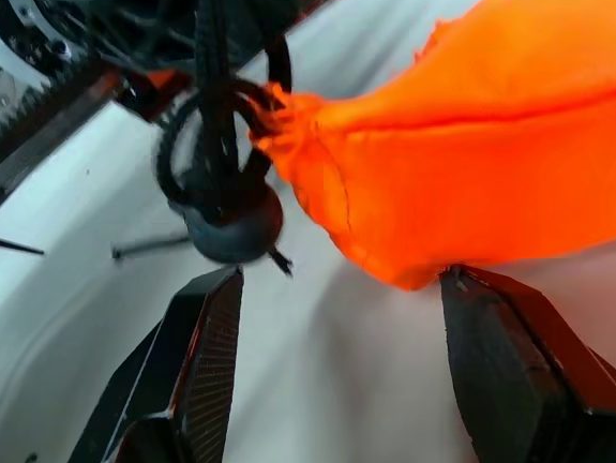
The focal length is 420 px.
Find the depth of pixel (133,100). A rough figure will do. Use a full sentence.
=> The distance between the lens and pixel (133,100) is 0.12m.
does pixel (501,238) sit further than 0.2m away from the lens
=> no
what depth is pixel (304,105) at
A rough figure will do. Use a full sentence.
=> In this image, the depth of pixel (304,105) is roughly 0.09m.
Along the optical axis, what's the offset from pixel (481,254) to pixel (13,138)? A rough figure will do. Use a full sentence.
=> Seen from the camera, pixel (13,138) lies further off than pixel (481,254) by about 0.02m.
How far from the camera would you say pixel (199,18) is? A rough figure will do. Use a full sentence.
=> As far as I can tell, pixel (199,18) is 0.08m from the camera.
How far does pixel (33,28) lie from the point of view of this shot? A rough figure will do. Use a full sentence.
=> In this image, the depth of pixel (33,28) is roughly 0.12m.
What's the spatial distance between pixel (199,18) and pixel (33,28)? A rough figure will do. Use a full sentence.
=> As the crow flies, pixel (199,18) to pixel (33,28) is 0.07m.
